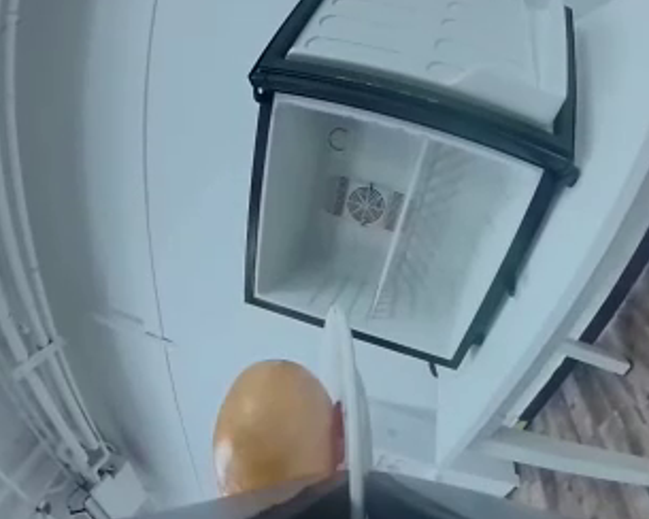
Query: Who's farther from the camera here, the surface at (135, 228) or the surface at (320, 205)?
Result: surface at (135, 228)
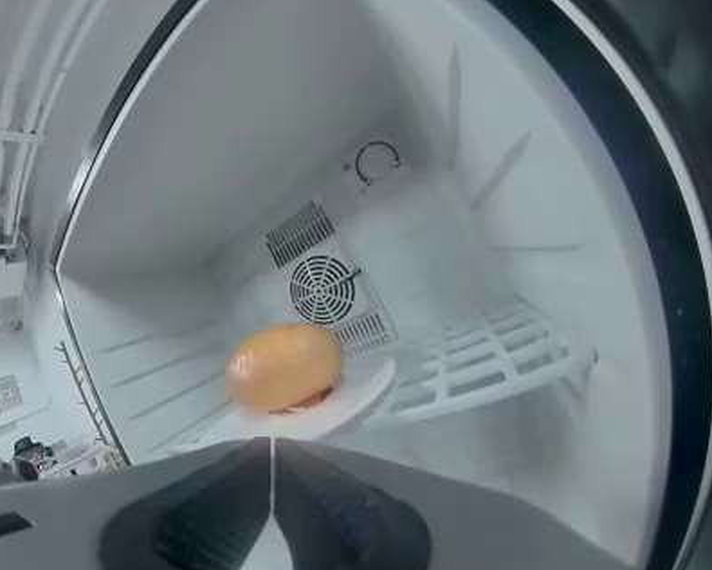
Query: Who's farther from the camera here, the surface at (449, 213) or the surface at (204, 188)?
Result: surface at (449, 213)
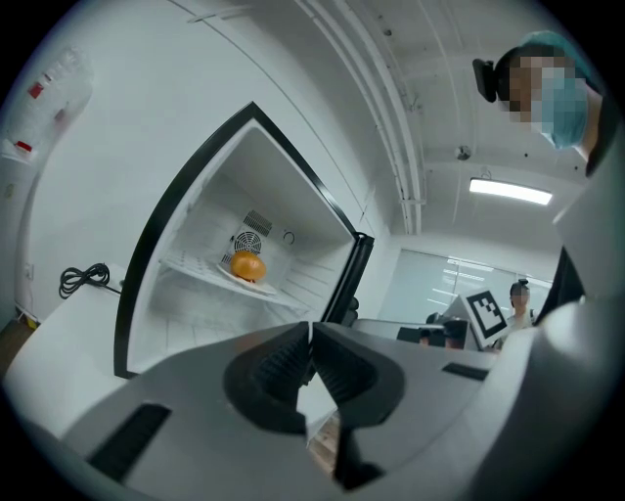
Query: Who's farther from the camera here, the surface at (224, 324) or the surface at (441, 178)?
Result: surface at (441, 178)
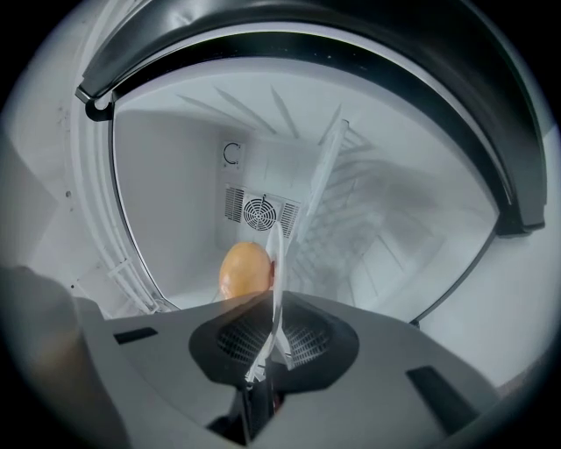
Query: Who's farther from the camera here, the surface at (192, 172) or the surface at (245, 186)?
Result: surface at (245, 186)
